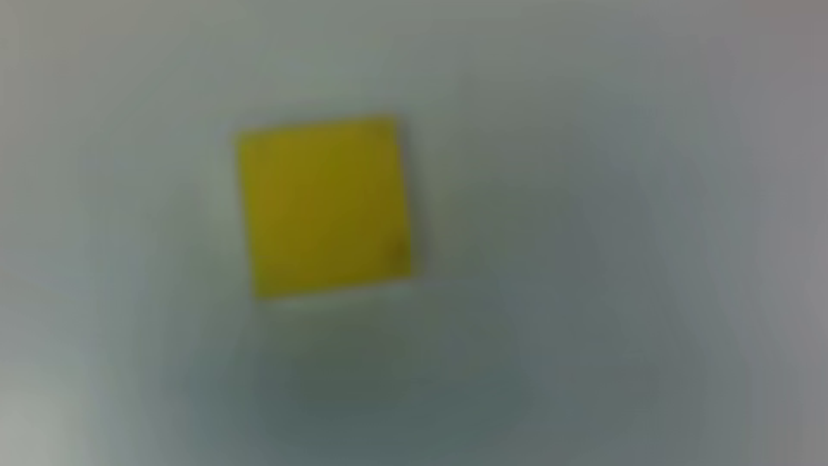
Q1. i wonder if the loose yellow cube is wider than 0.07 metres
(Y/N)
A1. N

